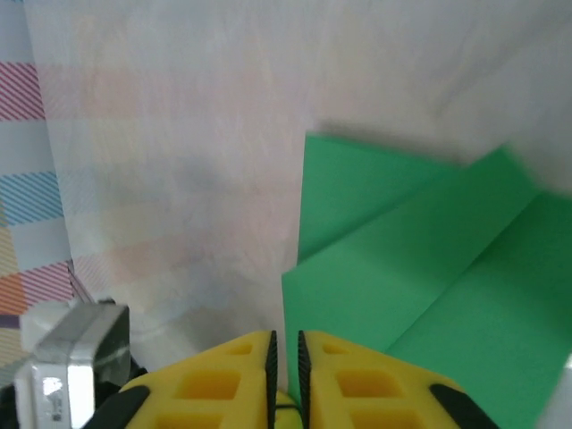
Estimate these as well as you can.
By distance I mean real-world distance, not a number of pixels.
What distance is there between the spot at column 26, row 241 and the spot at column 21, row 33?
0.338 metres
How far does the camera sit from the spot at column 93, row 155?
0.384 metres
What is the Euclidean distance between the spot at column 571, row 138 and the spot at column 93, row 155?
0.412 metres
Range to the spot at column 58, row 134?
0.500 metres
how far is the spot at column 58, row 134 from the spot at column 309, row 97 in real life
0.496 metres
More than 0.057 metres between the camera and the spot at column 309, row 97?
yes
